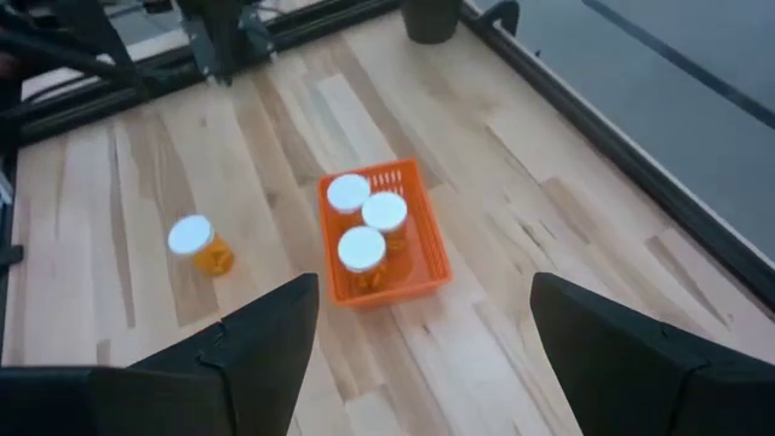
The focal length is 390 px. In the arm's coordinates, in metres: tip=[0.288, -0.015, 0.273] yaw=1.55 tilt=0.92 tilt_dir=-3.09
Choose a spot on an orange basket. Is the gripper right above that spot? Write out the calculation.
Orange basket: at (418, 268)
Spot straight below the gripper: (427, 410)
Offset right in the picture ≈ -0.004 m
Offset up in the picture ≈ 0.141 m
Picture right, in the arm's axes = (cos(yaw), sin(yaw)) = (cos(1.55), sin(1.55)) = (0.021, 1.000)
Picture up, in the arm's axes = (-sin(yaw), cos(yaw)) = (-1.000, 0.021)
Move = offset right × picture right + offset up × picture up = -0.004 × (0.021, 1.000) + 0.141 × (-1.000, 0.021) = (-0.141, -0.001) m
Goal = tip + move = (0.288, -0.015) + (-0.141, -0.001) = (0.147, -0.016) m
Distance to move = √((-0.141)² + (-0.001)²) = 0.141 m
Lined up (within 0.02 m)? 0.141 ≥ 0.02, so no
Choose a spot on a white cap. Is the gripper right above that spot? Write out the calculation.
White cap: at (361, 242)
Spot straight below the gripper: (427, 410)
Offset right in the picture ≈ -0.056 m
Offset up in the picture ≈ 0.139 m
Picture right, in the arm's axes = (cos(yaw), sin(yaw)) = (cos(1.55), sin(1.55)) = (0.021, 1.000)
Picture up, in the arm's axes = (-sin(yaw), cos(yaw)) = (-1.000, 0.021)
Move = offset right × picture right + offset up × picture up = -0.056 × (0.021, 1.000) + 0.139 × (-1.000, 0.021) = (-0.140, -0.053) m
Goal = tip + move = (0.288, -0.015) + (-0.140, -0.053) = (0.148, -0.068) m
Distance to move = √((-0.140)² + (-0.053)²) = 0.150 m
Lined up (within 0.02 m)? 0.150 ≥ 0.02, so no
